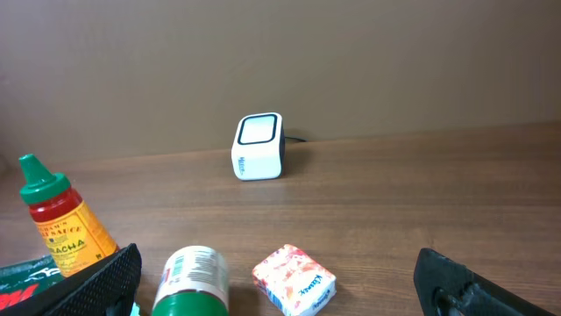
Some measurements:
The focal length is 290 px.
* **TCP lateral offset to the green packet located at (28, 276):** 32.4 cm left
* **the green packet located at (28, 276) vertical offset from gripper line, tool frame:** 22.1 cm down
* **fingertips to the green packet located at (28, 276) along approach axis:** 19.3 cm
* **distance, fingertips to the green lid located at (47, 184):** 29.2 cm
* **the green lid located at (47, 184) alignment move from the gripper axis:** 22.9 cm left, 6.9 cm down
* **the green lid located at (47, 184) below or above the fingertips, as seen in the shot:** above
